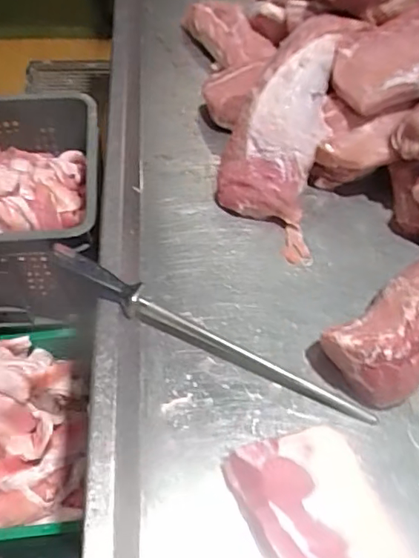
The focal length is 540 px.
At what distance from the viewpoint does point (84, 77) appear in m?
2.46

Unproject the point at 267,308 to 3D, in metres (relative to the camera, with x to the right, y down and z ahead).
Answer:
(0.075, 0.038, 0.692)

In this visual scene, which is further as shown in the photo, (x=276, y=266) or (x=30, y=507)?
(x=30, y=507)

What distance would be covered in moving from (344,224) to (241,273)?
0.20 meters

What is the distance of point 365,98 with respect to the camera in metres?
0.76

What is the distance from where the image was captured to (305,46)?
2.632 ft

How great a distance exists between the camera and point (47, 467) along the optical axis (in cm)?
95.4

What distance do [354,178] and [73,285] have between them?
1.694ft

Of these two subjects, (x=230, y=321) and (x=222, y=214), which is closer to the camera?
(x=230, y=321)

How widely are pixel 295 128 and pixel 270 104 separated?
50 mm

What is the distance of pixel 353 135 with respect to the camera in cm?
79.8

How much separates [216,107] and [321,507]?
66.4cm

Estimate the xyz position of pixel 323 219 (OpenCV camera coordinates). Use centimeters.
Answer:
(17.3, -9.0, 81.7)

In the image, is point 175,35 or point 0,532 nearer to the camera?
point 0,532

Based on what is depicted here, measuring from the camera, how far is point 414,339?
0.59m

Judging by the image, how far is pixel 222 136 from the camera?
2.936 feet

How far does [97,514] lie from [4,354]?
54.7 centimetres

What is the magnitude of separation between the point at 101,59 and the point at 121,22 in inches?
58.58

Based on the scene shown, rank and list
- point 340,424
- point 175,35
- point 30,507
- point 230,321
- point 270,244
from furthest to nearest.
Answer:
point 175,35
point 30,507
point 270,244
point 230,321
point 340,424

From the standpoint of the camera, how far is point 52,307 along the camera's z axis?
0.99m

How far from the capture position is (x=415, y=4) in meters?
0.87

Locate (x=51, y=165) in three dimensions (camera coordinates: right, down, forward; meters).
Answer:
(-0.308, -0.221, 1.047)

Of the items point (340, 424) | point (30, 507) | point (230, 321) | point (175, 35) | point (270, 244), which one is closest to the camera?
point (340, 424)
